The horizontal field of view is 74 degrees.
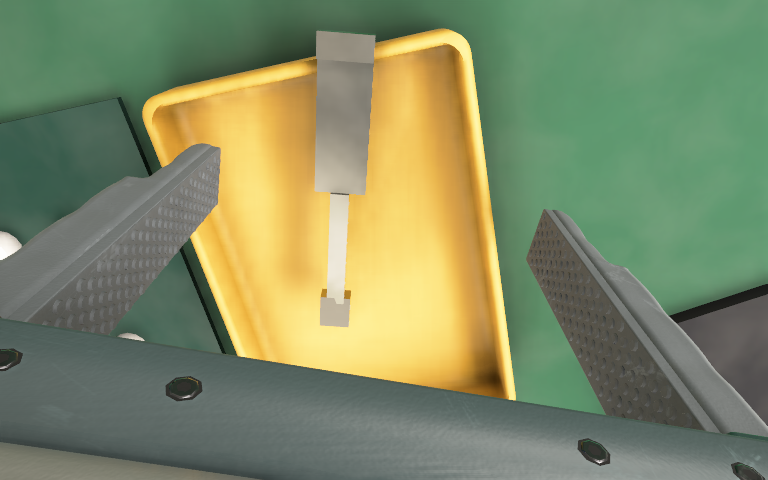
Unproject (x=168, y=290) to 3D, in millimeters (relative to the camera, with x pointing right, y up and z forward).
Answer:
(-117, -27, 279)

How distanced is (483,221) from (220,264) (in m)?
0.131

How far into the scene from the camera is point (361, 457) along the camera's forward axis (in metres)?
0.065

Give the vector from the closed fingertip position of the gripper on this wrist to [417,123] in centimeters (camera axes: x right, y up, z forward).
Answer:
(1.7, 4.1, 3.3)

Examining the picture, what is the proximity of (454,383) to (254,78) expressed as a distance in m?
0.201

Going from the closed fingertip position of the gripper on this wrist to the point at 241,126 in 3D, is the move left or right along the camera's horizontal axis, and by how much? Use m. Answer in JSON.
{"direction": "left", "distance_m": 0.066}

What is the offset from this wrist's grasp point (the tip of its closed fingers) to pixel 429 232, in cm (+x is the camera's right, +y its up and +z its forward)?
(2.5, -1.0, 5.6)

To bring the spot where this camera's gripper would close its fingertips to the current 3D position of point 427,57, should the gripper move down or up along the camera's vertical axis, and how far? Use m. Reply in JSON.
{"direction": "up", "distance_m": 0.067}

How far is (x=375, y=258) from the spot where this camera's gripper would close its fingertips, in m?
0.067

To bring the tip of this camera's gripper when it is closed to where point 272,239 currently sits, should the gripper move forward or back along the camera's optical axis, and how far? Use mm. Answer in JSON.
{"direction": "forward", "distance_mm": 58}

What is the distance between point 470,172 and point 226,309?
0.452 ft

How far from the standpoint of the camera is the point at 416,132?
242 mm

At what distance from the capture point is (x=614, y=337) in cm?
13.8

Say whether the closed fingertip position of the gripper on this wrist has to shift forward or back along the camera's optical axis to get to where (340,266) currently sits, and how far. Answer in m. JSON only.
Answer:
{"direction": "forward", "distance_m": 0.028}

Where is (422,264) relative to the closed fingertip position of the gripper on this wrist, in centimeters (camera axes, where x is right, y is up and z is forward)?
(2.2, -2.7, 6.4)

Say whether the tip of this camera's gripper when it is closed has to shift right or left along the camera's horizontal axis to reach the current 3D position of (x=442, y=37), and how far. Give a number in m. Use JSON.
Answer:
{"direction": "right", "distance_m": 0.024}

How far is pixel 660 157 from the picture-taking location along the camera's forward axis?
251 mm

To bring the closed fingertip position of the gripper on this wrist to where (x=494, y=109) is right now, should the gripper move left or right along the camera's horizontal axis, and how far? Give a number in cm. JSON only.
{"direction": "right", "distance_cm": 5.3}

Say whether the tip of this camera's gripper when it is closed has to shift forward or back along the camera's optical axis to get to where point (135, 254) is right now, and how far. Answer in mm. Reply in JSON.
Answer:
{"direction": "back", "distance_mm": 75}

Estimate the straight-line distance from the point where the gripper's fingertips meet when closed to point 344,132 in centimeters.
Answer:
3.4
